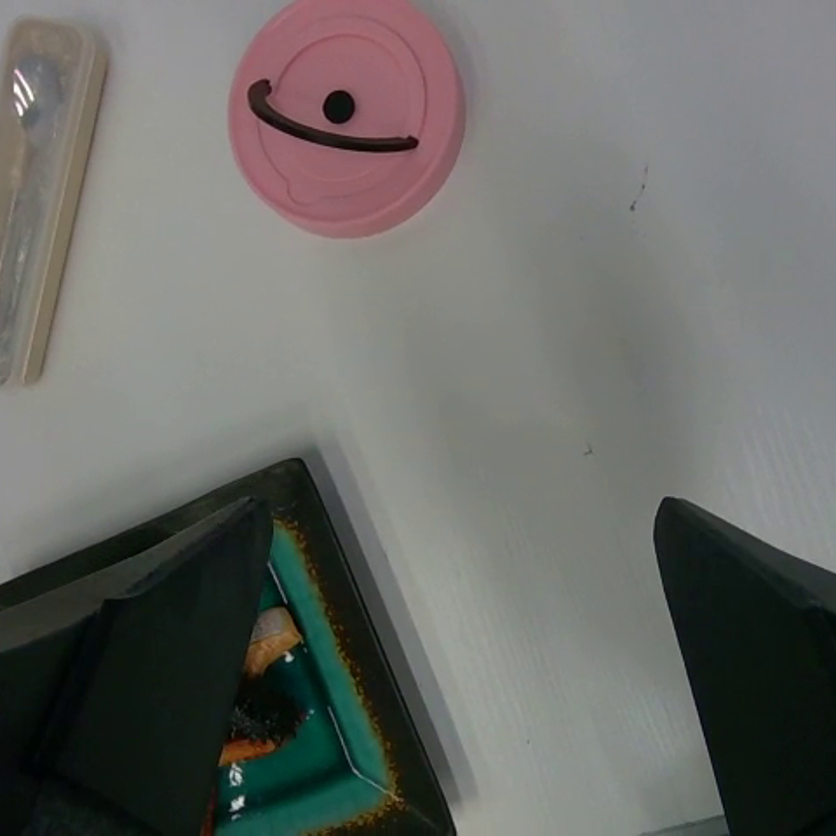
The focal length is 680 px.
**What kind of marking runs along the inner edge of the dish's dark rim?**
Speckled golden-brown band

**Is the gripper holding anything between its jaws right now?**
No, nothing

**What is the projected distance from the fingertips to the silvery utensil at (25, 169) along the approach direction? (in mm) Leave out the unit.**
271

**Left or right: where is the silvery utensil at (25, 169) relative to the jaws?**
left

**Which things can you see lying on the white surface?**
Pink round lid, utensil case, square dish with food

